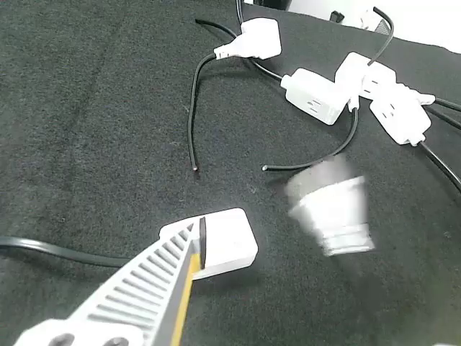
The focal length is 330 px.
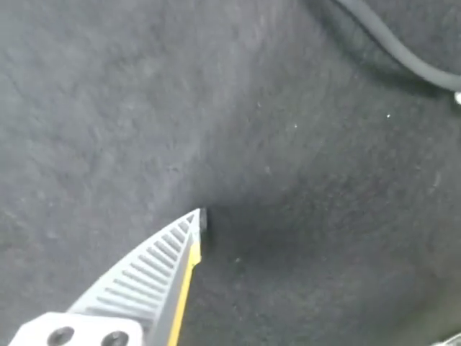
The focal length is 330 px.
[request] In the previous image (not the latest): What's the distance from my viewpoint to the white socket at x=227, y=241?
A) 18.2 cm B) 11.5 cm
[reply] A
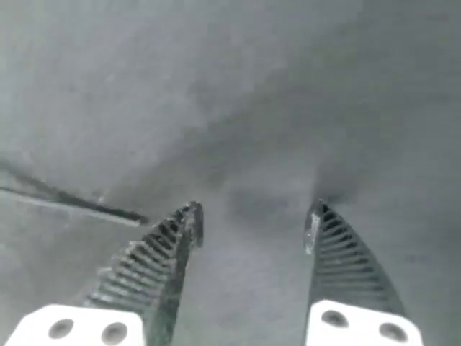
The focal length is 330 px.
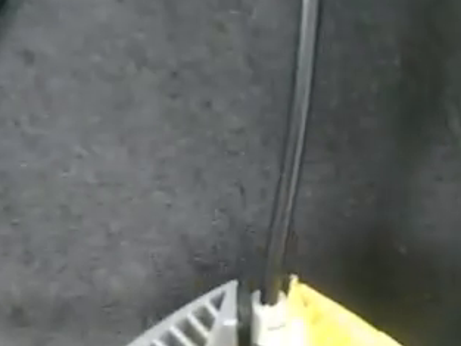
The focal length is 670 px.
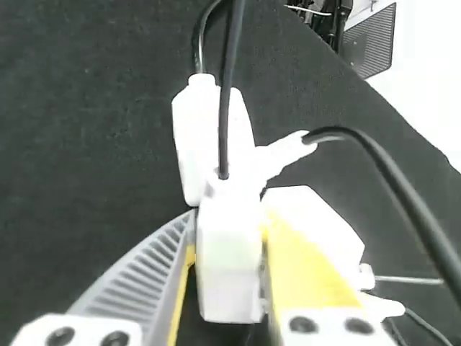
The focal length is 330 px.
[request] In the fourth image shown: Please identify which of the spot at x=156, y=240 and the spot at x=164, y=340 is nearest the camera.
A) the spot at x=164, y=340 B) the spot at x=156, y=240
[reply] A
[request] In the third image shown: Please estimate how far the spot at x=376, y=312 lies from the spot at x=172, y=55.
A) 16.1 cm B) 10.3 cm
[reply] B
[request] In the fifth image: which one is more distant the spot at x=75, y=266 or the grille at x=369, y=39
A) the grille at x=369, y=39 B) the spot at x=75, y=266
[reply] A
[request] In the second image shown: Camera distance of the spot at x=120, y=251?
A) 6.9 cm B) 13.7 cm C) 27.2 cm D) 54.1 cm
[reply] B
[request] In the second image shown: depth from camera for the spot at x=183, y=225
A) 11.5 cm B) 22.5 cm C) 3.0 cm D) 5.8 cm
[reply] A
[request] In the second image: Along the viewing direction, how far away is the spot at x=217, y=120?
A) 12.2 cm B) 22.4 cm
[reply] A
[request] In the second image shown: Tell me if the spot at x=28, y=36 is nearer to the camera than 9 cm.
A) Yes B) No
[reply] B
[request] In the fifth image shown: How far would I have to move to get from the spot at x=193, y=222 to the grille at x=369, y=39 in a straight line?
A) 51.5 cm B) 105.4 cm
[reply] B
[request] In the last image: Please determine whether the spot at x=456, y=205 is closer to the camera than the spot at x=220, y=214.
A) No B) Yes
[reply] A
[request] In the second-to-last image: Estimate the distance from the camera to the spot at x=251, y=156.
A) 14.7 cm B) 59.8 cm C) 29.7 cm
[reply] A
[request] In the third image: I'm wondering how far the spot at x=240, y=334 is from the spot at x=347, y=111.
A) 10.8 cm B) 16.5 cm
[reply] A
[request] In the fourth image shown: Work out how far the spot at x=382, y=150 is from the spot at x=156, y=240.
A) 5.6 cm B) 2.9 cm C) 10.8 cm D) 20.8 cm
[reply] A
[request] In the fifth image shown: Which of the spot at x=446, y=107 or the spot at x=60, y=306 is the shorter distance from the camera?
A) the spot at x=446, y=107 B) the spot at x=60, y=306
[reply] B
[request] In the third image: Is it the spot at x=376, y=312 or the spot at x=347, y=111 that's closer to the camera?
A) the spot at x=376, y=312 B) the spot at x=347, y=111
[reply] A
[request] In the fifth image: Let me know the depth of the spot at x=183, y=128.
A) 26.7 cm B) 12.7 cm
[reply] B
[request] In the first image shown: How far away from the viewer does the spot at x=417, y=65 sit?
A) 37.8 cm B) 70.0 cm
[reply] A
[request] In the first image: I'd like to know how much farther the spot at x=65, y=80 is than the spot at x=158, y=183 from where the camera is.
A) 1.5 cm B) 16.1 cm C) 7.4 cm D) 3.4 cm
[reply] D
